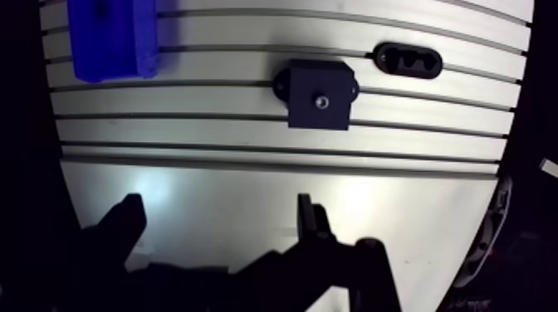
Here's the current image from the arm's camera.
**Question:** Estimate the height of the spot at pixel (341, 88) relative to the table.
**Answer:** 0.070 meters

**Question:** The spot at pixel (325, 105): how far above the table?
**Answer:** 0.076 meters

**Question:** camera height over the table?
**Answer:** 0.434 meters

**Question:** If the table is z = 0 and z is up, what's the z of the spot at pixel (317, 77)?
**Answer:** 0.071 meters

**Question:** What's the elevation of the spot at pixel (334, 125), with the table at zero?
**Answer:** 0.069 meters

